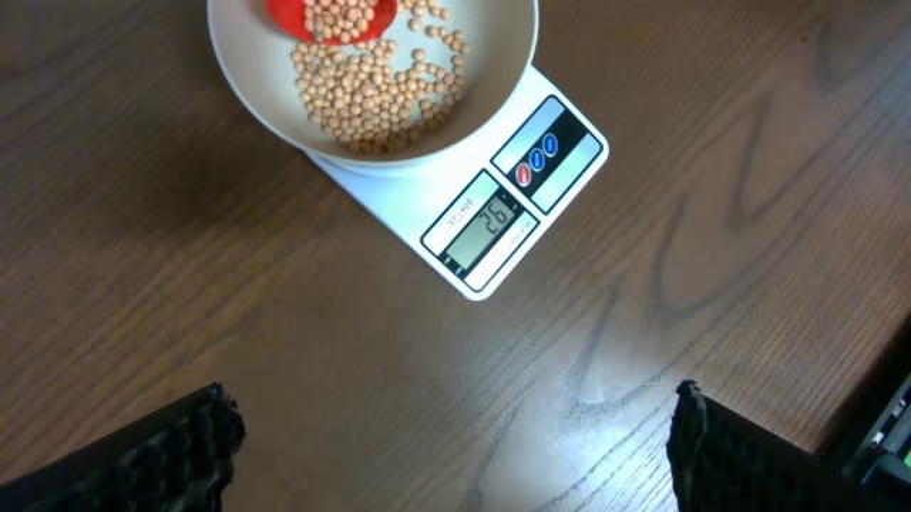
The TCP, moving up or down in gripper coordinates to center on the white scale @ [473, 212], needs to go 4 centimetres down.
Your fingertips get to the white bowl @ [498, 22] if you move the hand 2 centimetres to the right, 8 centimetres up and 24 centimetres forward.
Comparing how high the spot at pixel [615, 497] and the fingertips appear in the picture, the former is lower.
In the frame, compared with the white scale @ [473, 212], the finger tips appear lower.
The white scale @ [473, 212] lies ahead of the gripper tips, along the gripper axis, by 23 centimetres.
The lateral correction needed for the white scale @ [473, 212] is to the right.
